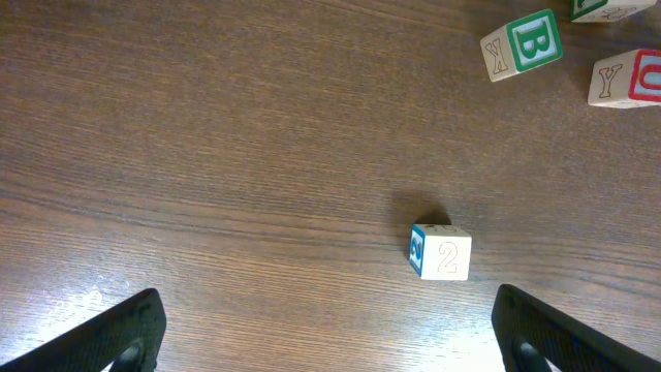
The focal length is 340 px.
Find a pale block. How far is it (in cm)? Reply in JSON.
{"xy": [625, 84], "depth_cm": 20.7}
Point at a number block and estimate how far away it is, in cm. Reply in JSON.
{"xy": [439, 253], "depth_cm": 21.1}
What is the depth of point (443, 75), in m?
0.23
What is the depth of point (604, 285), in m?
0.25
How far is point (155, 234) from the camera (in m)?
0.23
